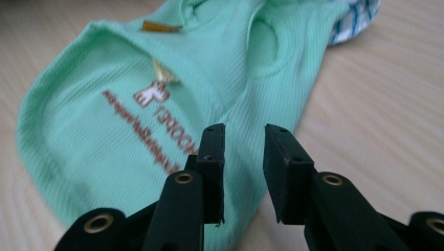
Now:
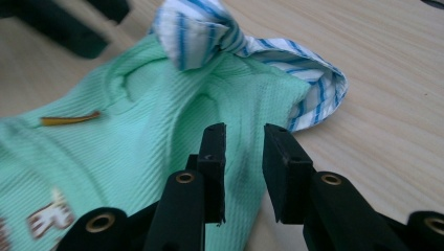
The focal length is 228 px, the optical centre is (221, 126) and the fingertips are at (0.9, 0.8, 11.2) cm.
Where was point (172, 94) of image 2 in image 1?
[237, 15]
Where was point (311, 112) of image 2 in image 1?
[348, 29]
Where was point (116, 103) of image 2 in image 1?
[190, 24]
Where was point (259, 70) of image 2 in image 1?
out of view
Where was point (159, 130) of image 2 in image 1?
[235, 37]
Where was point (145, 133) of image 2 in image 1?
[222, 39]
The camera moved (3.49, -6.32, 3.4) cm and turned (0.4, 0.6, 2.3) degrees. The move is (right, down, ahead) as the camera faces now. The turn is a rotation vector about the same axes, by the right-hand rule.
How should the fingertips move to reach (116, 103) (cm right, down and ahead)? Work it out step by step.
In image 1: (190, 24)
Lens distortion: small
With the camera's turn undone = (190, 24) rotated by (-0.4, -0.6, -2.3) degrees = (184, 27)
Shift in y = 27 − 103 = -76 px
Pixels from centre = 27 − 126 = -99 px
Depth = (focal length × move down − pixels from centre × move ahead) ÷ shift = (228 × (-6.32) − (-99) × 3.4) ÷ (-76) = (-1440.96 − (-336.6)) ÷ (-76) = -1104.36 ÷ (-76) = 14.5 cm
Right of the camera = (x − centre x) × depth ÷ focal length = (116 − 221) × 14.5 ÷ 228 = -6.7 cm
Down from the camera = (y − centre y) × depth ÷ focal length = (103 − 126) × 14.5 ÷ 228 = -1.5 cm
From the fingertips = (right, down, depth) − fingertips = (-6.7, -1.5, 14.5) − (0.9, 0.8, 11.2) = (-7.6, -2.3, 3.3) cm
If I closed now, would that point be between the fingertips? no
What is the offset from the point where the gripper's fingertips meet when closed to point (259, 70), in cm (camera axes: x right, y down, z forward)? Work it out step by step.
In image 1: out of view, so can't triangulate
Depth by eye ≈ 15.1 cm
Right of the camera = (x − centre x) × depth ÷ focal length = (259 − 221) × 15.1 ÷ 228 = 2.5 cm
Down from the camera = (y − centre y) × depth ÷ focal length = (70 − 126) × 15.1 ÷ 228 = -3.7 cm
From the fingertips = (right, down, depth) − fingertips = (2.5, -3.7, 15.1) − (0.9, 0.8, 11.2) = (1.6, -4.5, 3.9) cm
If I closed now, would that point be between the fingertips? no
